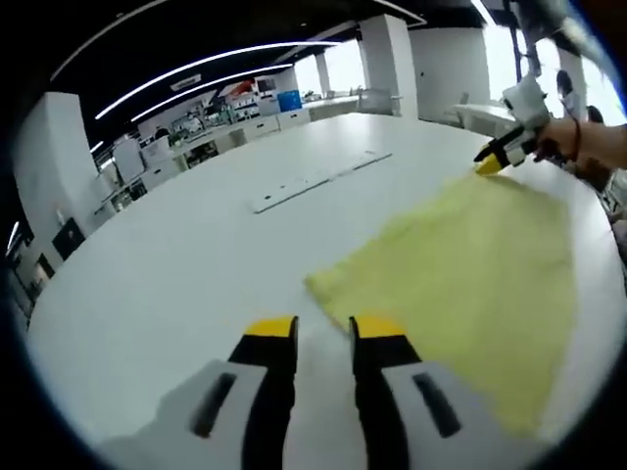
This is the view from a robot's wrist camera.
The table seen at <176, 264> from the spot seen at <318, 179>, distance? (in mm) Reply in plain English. The Euclidean distance from the table seen at <176, 264> to the spot seen at <318, 179> measures 255 millimetres.
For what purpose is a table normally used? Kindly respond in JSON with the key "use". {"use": "providing a flat surface for working or placing items"}
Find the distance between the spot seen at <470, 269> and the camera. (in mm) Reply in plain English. As far as I can tell, the spot seen at <470, 269> is 146 millimetres from the camera.
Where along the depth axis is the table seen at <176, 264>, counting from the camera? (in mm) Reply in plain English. Looking through the camera, the table seen at <176, 264> is about 223 millimetres away.
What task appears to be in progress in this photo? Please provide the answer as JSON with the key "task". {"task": "handling a yellow cloth on a table with grippers"}
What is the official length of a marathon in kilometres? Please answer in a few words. 42.195 kilometres
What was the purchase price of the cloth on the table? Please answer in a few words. The photo cannot show that.
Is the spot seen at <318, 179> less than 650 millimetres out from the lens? yes
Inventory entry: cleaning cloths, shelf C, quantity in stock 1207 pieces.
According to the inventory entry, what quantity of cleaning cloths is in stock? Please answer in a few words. 1207 pieces
